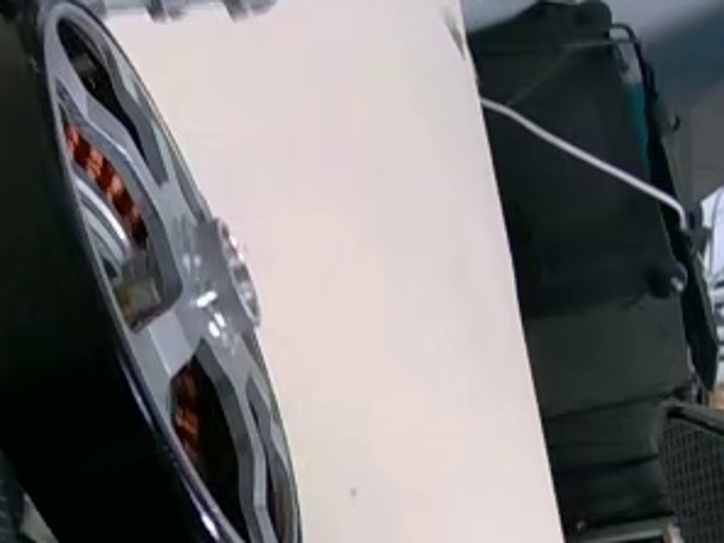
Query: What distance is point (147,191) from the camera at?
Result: 5.0 inches
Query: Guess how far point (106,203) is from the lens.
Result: 4.6 inches
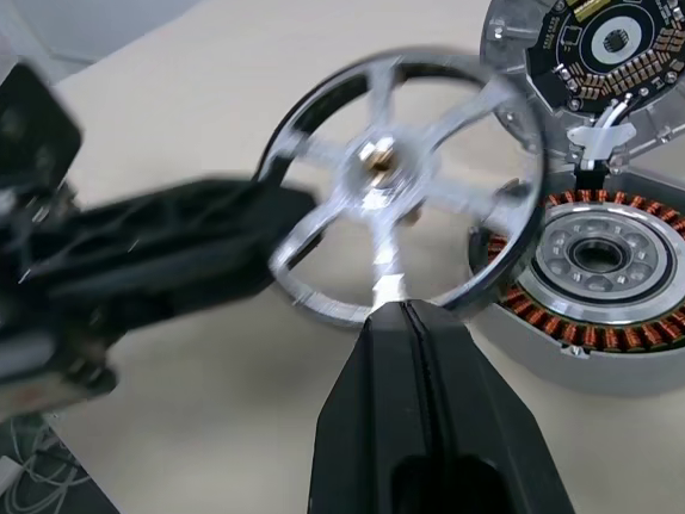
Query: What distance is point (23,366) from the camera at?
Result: 4.2 inches
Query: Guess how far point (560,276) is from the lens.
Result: 6.4 inches
